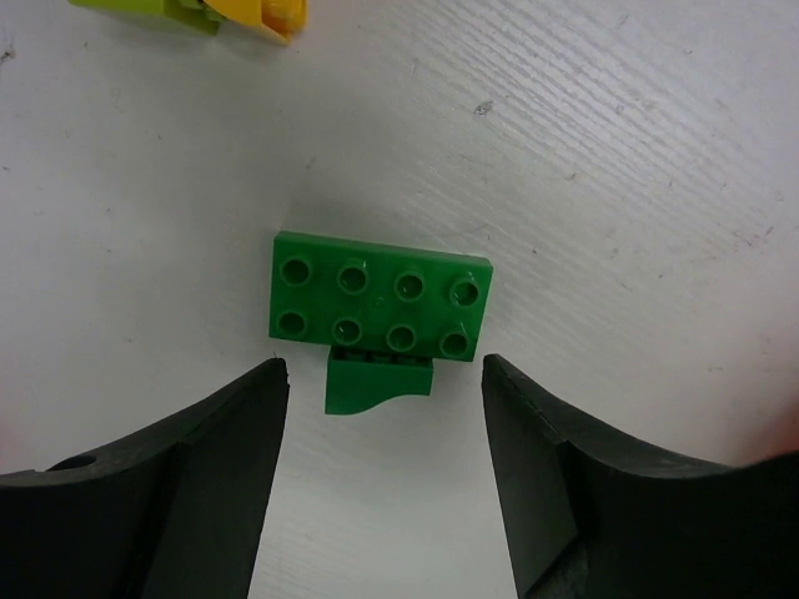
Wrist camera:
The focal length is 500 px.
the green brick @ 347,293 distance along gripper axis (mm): 10
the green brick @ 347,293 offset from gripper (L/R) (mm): left 10
